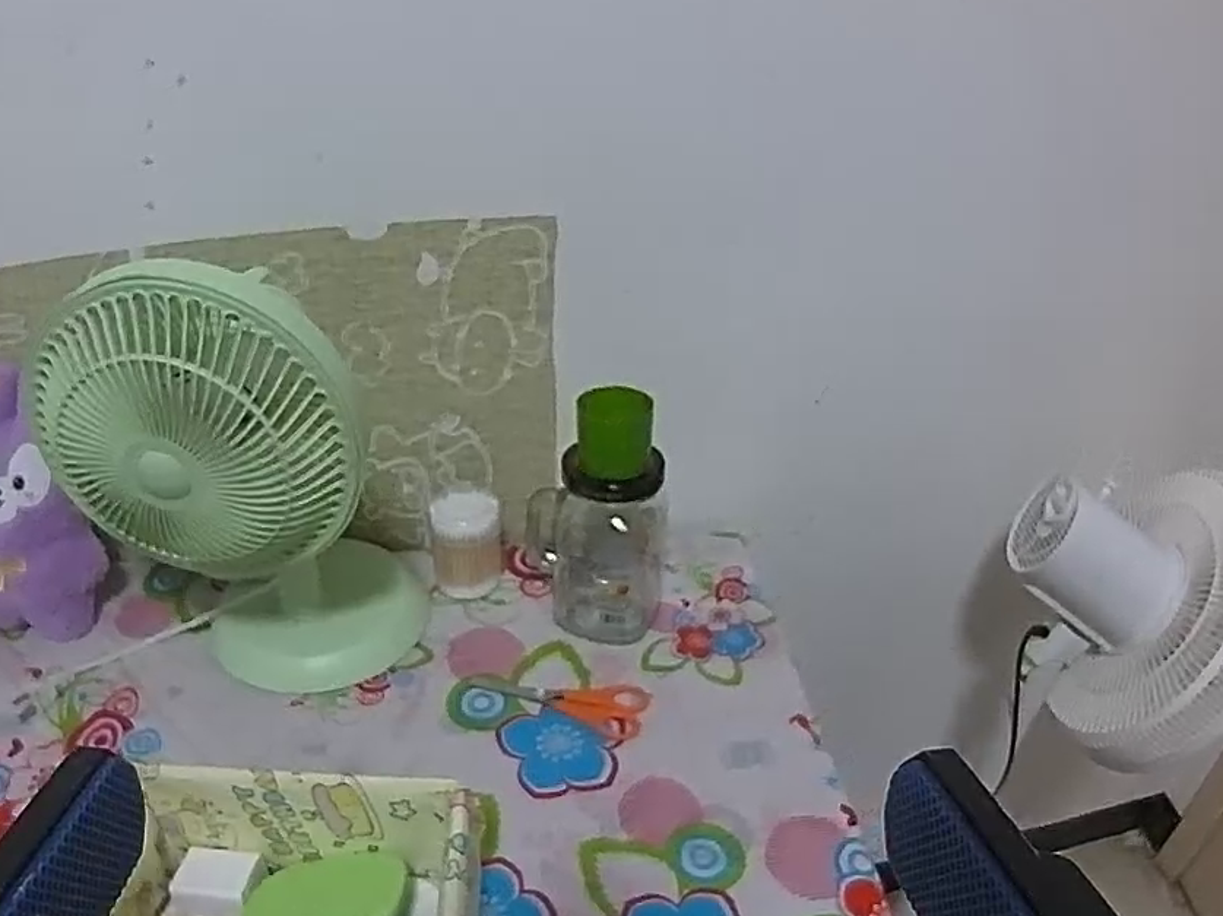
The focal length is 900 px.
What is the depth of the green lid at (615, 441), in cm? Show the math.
Physical size: about 6.4 cm
Edges: (615, 386), (615, 482)
Size in the image = 482 - 386 = 96 px
Depth = focal length * physical size / size in the image = 900 * 6.4 / 96 = 60.0 cm
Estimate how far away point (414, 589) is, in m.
0.704
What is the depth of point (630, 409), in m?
0.585
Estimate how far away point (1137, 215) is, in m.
0.647
